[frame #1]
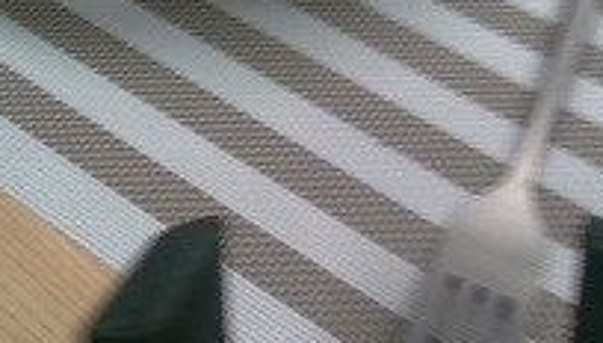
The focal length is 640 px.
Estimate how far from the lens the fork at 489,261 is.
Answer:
5 inches
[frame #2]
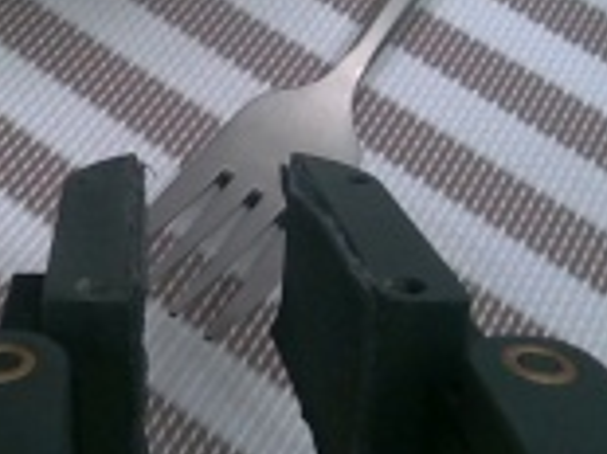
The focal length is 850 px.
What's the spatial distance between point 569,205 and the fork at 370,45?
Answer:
2 inches
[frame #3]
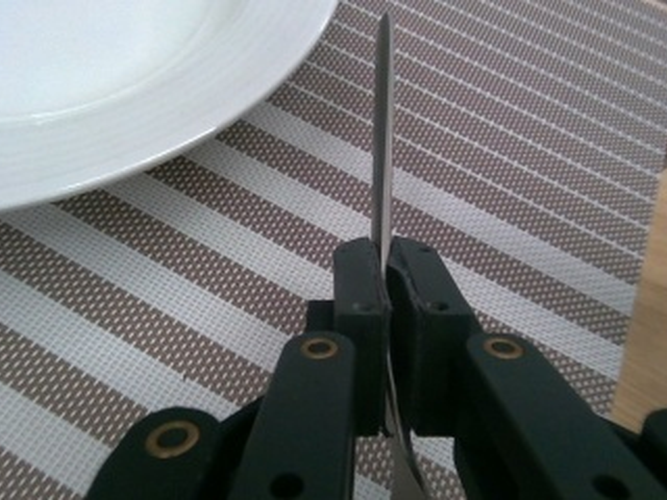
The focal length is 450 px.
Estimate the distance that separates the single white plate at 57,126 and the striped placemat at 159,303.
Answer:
2 inches
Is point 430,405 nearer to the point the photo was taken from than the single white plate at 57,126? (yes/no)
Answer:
yes
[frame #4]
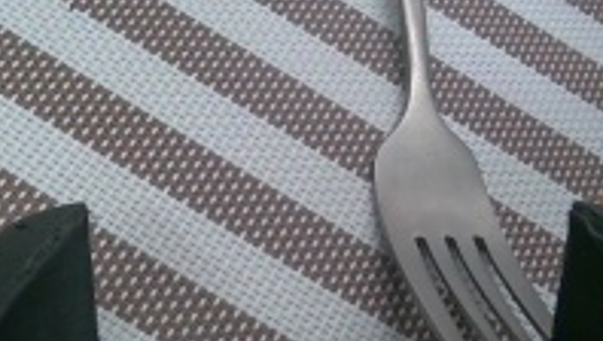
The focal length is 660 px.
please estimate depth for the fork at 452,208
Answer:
5 inches
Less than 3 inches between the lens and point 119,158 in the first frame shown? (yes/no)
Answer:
no
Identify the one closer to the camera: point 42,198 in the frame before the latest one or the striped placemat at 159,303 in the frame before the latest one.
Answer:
point 42,198 in the frame before the latest one
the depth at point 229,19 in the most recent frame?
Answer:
5 inches
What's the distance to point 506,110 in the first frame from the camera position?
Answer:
6 inches
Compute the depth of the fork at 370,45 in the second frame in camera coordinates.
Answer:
6 inches
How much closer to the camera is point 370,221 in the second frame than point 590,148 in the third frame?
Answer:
3 inches
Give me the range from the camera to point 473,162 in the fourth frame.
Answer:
5 inches
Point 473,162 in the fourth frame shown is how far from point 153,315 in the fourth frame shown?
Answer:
3 inches
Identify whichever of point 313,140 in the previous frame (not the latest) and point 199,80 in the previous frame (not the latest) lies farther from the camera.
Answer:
point 313,140 in the previous frame (not the latest)
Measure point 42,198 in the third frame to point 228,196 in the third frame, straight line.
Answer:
2 inches
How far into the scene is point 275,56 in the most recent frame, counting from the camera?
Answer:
5 inches
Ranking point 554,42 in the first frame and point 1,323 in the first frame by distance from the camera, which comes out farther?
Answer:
point 554,42 in the first frame
